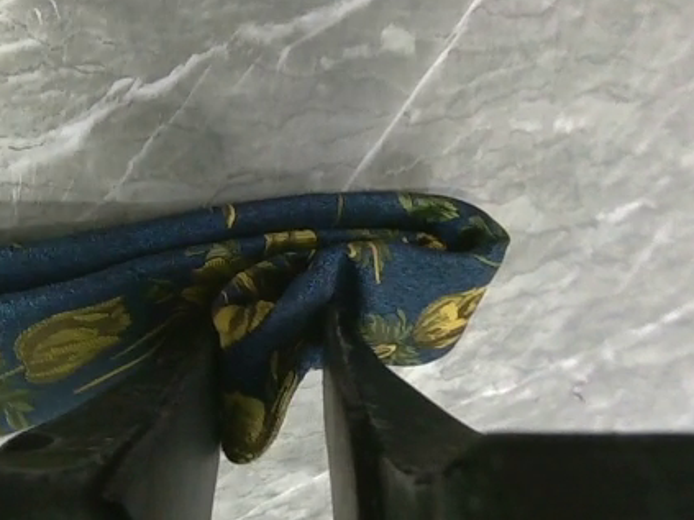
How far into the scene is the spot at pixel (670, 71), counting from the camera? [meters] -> 0.174
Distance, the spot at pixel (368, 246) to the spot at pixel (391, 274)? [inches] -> 0.3
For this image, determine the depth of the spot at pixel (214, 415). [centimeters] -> 13.6
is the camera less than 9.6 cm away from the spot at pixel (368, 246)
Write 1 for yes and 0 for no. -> 0
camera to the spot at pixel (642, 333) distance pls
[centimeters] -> 25.5
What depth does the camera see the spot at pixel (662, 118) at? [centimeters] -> 18.4
